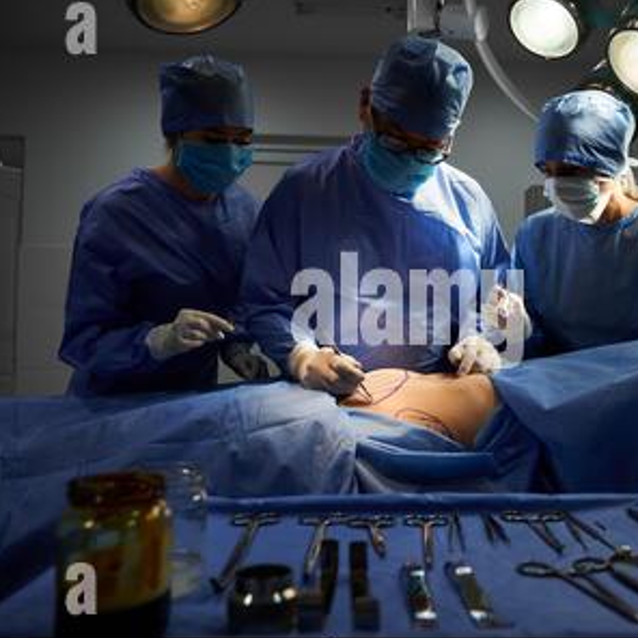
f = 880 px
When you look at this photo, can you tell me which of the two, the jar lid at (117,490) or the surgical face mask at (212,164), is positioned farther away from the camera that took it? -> the surgical face mask
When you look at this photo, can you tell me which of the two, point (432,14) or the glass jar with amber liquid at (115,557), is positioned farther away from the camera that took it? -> point (432,14)
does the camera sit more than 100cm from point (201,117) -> yes
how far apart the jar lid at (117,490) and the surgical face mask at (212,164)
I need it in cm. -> approximately 99.1cm
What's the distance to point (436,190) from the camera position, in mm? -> approximately 1683mm
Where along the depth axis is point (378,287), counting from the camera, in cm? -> approximately 158.8cm
